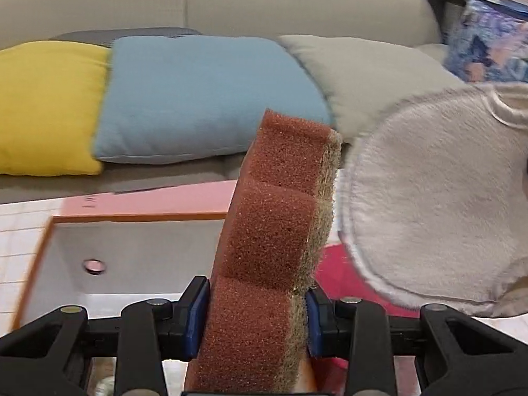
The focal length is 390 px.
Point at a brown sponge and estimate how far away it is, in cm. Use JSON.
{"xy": [277, 218], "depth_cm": 12.4}
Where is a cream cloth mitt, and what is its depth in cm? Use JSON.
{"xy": [456, 208], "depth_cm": 20.3}
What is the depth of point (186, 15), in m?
1.15
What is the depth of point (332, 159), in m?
0.14
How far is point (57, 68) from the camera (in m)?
0.69
